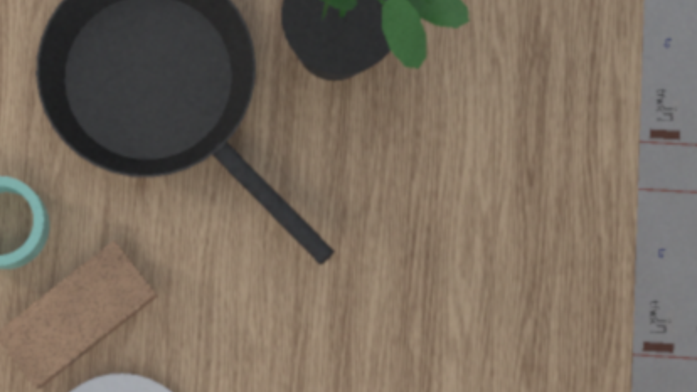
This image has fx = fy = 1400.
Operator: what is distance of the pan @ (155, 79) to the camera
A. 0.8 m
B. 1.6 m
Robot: B
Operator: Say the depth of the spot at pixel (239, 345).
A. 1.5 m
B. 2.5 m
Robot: A
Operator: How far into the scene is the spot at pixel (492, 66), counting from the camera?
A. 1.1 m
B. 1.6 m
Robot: B
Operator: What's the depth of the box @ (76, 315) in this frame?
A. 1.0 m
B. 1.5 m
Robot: B
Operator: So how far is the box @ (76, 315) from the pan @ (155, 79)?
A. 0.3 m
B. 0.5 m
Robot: A
